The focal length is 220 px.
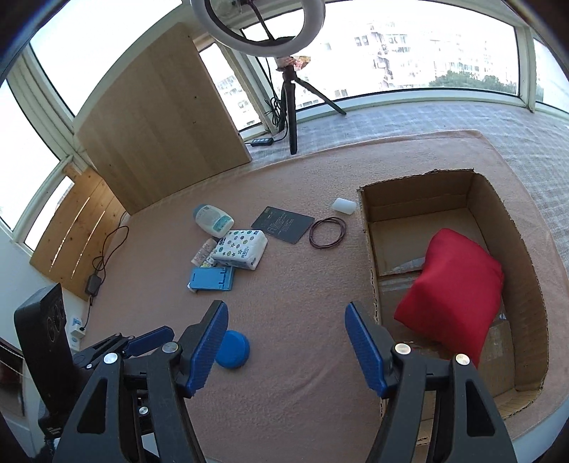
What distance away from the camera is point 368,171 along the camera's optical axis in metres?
0.330

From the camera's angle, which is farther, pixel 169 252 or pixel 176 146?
pixel 176 146

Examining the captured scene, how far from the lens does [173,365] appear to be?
65mm

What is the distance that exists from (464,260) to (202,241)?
40.4 cm

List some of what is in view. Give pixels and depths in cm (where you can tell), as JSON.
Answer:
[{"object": "red cloth bag", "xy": [452, 290], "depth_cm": 14.5}, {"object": "ring-light tripod", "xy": [290, 106]}, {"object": "blue lid", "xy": [233, 348], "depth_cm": 24.1}, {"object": "open cardboard box", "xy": [373, 248]}]

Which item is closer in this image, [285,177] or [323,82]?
[285,177]

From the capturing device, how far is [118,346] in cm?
15.5

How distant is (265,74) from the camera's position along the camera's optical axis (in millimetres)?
407

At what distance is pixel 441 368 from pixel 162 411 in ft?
0.328

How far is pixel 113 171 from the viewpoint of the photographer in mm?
534

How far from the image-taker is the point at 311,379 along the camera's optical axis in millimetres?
202

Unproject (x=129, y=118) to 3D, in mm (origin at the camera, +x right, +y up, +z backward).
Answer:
(-423, 349, -404)

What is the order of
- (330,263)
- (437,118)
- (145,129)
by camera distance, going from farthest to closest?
1. (145,129)
2. (437,118)
3. (330,263)

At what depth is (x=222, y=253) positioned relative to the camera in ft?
1.028

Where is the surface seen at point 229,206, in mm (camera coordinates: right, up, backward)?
(-111, 81, -421)

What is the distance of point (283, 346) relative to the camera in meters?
0.235

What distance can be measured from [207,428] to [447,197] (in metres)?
0.428

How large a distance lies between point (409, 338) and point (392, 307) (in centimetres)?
3.9
